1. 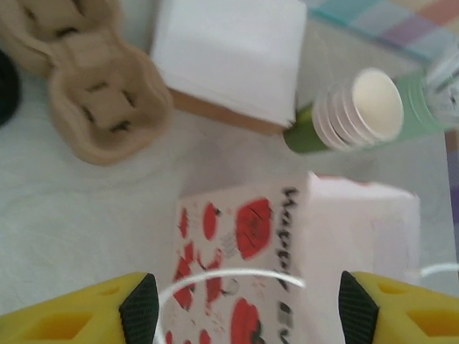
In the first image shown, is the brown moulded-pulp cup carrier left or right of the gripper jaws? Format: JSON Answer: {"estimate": "left"}
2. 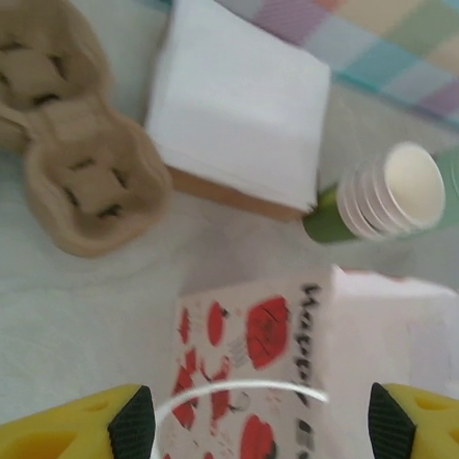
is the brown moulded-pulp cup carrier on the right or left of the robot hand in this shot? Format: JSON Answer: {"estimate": "left"}
